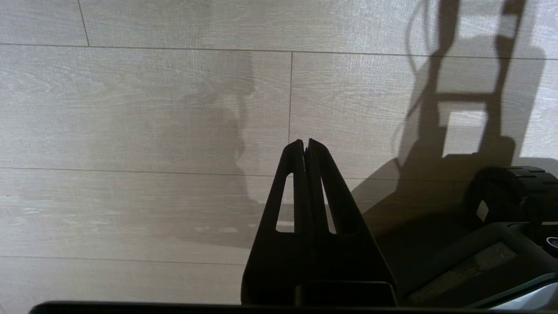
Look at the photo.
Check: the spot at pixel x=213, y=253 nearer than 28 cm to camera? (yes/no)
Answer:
No
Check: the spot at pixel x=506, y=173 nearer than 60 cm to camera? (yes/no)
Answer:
Yes
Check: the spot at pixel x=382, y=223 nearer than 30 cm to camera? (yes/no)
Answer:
No
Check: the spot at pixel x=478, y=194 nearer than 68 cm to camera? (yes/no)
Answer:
Yes
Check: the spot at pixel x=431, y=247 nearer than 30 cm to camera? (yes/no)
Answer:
No
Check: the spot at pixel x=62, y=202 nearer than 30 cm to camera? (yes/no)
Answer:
No
